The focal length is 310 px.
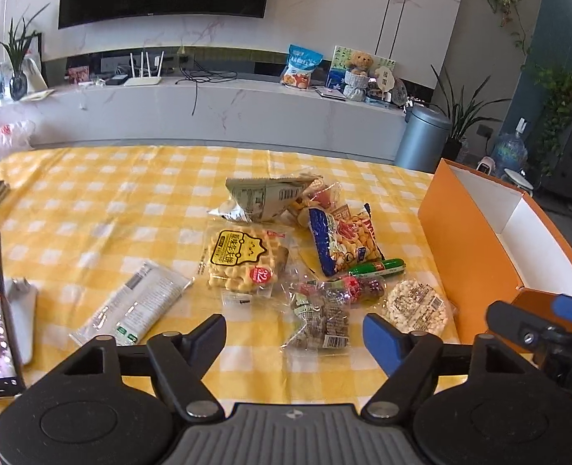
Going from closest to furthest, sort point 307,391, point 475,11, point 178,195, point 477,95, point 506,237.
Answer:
point 307,391, point 178,195, point 506,237, point 475,11, point 477,95

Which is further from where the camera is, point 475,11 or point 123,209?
point 475,11

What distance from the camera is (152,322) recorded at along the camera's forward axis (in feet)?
0.88

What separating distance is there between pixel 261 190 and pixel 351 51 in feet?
5.34

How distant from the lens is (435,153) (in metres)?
1.53

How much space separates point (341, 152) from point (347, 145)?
5.2cm

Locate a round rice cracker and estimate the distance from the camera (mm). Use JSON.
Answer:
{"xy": [416, 307], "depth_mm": 324}

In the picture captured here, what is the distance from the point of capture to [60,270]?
0.30 metres

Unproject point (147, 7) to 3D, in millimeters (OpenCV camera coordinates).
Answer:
(-731, -1188, 1171)

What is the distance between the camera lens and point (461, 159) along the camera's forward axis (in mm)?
1882

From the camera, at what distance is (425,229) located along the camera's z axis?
0.48m

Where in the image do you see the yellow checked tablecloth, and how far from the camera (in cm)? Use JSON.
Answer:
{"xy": [98, 201], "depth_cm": 40.8}

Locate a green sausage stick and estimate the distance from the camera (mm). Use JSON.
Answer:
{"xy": [377, 268], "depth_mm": 365}

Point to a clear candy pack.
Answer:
(321,323)

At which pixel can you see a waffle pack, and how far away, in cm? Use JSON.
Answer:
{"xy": [245, 261], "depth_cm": 30.9}

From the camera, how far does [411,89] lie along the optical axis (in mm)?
1735

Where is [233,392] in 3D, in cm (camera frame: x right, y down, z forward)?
(-4.6, 13.8, 23.8)

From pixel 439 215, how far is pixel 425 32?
173.6 centimetres

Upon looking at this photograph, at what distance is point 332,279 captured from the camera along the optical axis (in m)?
0.36

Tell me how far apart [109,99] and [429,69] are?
1923 millimetres

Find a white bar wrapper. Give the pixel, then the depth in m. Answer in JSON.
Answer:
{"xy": [135, 302], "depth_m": 0.276}

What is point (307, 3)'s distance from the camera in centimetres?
135.7

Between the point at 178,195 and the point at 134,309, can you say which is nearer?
the point at 134,309
